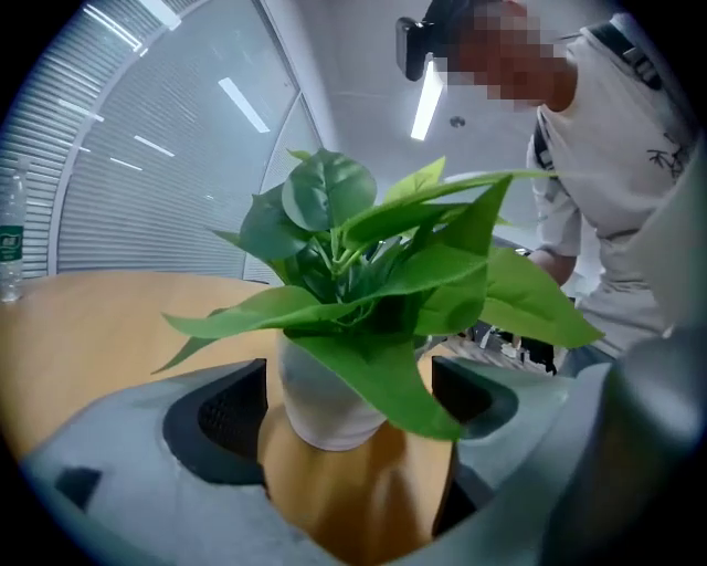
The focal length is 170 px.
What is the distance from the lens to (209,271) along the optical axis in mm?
803

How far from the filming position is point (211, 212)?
28.56 inches

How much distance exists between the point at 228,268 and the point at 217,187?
513 millimetres

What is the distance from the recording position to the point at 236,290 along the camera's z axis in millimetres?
442

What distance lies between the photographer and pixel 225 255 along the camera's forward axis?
0.915 metres

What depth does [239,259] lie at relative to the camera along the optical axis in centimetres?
105.0

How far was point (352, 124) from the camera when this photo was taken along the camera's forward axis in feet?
7.867

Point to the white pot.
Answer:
(314, 387)

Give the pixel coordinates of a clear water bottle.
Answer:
[11,238]

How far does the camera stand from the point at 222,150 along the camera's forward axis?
2.110ft

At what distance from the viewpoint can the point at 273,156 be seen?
109.1cm

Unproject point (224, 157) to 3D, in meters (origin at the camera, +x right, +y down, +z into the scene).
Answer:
(-0.745, -0.699, 0.677)

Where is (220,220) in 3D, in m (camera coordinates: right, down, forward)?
(-0.804, -0.353, 0.805)
